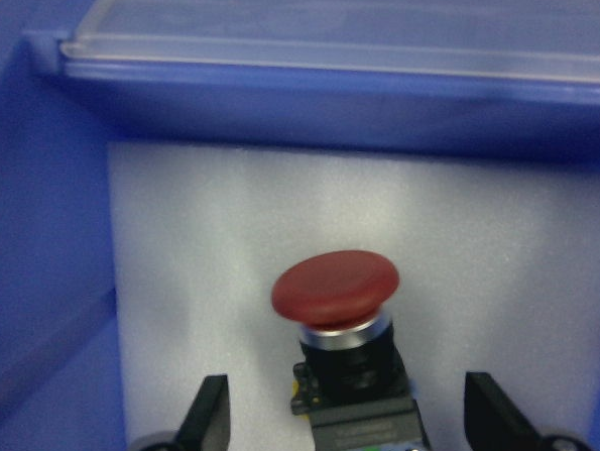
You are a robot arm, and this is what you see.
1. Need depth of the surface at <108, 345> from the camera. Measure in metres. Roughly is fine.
0.17 metres
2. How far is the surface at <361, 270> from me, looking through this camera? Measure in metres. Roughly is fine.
0.15 metres
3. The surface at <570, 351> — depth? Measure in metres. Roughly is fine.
0.16 metres
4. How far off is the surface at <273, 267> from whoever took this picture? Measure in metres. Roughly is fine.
0.17 metres
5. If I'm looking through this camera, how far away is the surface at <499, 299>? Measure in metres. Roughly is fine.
0.16 metres
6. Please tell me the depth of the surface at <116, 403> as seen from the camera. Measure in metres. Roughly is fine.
0.18 metres
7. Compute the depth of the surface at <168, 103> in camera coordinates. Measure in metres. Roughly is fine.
0.13 metres
